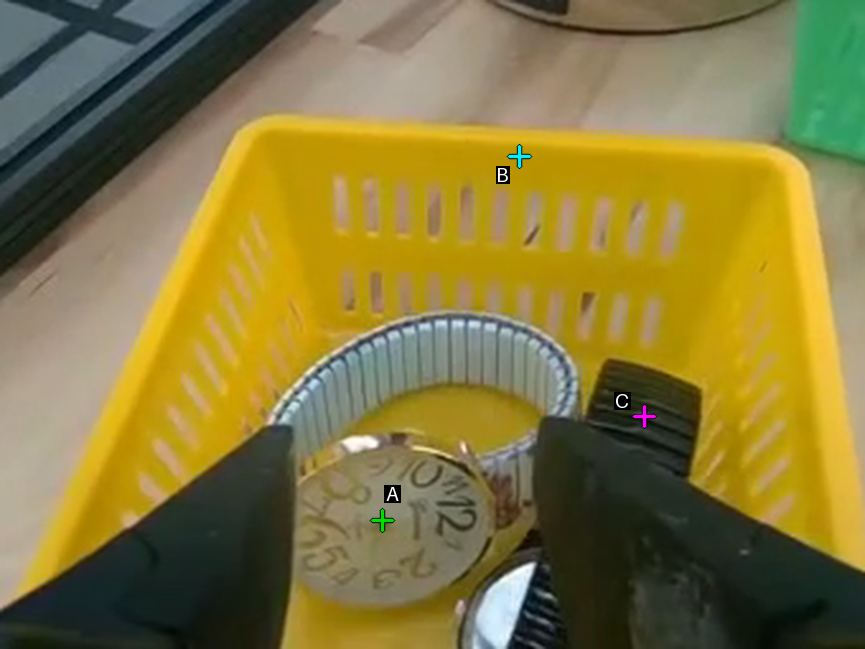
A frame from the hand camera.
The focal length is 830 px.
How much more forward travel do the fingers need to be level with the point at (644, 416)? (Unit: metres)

0.031 meters

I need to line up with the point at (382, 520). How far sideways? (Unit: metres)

left by 0.004 meters

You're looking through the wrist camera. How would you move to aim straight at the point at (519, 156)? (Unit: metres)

right by 0.024 meters and up by 0.028 meters

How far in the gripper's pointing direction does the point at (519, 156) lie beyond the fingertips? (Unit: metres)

0.070 meters

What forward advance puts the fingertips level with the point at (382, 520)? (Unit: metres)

0.031 meters

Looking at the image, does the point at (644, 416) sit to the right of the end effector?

yes

